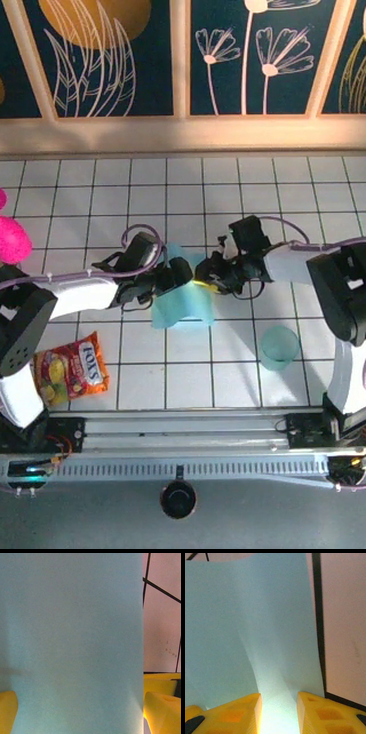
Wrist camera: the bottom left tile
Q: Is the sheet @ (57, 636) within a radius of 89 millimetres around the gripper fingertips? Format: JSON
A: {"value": true}
